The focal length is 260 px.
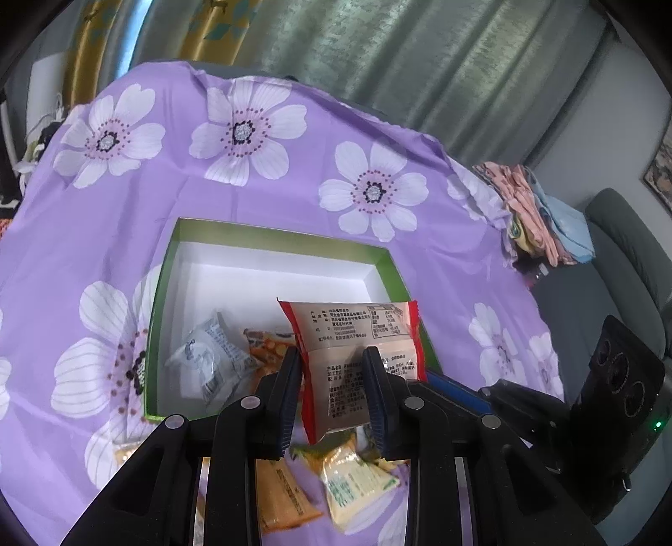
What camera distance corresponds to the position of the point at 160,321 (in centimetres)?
18.3

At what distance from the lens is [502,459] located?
0.154 feet

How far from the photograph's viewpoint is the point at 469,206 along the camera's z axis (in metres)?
0.557

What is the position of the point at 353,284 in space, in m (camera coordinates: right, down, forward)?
(0.029, -0.004, 0.379)

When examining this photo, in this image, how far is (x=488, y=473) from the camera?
4.5 centimetres

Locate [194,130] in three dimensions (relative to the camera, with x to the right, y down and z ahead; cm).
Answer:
(-25.9, -29.1, 36.6)

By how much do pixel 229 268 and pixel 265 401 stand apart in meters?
0.252

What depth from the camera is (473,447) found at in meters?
0.060

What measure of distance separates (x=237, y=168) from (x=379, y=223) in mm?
310

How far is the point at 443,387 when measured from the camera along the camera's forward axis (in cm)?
12.9

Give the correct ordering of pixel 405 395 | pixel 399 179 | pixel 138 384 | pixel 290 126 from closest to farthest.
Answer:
pixel 405 395, pixel 138 384, pixel 290 126, pixel 399 179

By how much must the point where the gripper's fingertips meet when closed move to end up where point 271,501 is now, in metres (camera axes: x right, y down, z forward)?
(-0.047, 0.128, 0.012)

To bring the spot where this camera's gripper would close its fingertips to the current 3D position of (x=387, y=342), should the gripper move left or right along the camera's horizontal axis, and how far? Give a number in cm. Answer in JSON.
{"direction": "right", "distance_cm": 2.9}

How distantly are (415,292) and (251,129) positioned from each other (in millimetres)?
419

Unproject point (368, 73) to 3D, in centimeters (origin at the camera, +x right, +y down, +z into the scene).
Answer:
(12.3, -74.5, 66.8)

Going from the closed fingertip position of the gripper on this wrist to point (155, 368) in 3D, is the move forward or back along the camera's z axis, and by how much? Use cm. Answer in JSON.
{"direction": "forward", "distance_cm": 2.6}

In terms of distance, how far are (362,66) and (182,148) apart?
26.25 inches

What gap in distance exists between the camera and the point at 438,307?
1.405 feet

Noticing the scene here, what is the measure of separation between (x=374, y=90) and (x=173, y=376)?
102.8 centimetres

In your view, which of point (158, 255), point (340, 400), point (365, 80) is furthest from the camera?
point (365, 80)

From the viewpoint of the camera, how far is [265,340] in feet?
0.746

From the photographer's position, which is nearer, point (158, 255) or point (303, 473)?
point (303, 473)

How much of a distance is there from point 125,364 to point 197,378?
7.5 cm

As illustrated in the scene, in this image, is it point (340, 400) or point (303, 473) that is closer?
point (340, 400)

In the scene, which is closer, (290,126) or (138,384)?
(138,384)

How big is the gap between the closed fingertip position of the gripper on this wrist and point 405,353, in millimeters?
42

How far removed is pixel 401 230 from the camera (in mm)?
534
